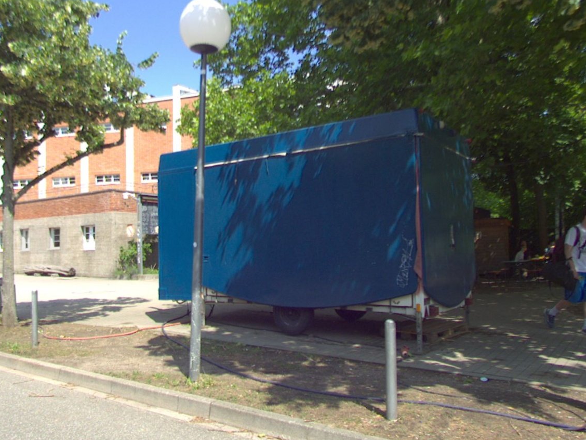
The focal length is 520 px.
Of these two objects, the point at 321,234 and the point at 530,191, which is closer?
the point at 321,234

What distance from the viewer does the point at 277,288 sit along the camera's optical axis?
7.68 metres

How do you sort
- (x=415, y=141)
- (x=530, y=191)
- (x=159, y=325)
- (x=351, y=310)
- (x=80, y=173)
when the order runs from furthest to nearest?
(x=80, y=173)
(x=530, y=191)
(x=159, y=325)
(x=351, y=310)
(x=415, y=141)

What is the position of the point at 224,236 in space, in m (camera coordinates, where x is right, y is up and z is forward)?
(-1.10, -0.26, 8.25)

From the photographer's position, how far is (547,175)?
737 inches

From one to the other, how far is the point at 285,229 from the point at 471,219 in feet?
9.43

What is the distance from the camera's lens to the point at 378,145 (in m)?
7.03

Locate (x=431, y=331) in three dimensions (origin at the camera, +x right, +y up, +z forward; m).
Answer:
(1.91, -1.53, 7.64)

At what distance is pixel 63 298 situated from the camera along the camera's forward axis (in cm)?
1611

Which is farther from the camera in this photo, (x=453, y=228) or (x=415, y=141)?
(x=453, y=228)

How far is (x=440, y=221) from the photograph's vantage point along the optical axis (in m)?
6.99

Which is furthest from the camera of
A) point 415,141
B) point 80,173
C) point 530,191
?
point 80,173

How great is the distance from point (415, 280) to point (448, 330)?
1526 mm

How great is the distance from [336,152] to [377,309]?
212 centimetres

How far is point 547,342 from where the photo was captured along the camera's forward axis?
25.3 ft

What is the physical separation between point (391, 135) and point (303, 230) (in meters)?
1.71

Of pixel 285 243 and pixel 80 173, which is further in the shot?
pixel 80 173

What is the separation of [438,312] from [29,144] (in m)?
9.71

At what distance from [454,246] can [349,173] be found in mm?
1814

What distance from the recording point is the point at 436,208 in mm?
6978

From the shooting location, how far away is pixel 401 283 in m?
6.75

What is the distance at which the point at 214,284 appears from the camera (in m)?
8.30

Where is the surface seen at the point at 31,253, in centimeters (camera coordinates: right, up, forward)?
(-1448, -175, 2697)
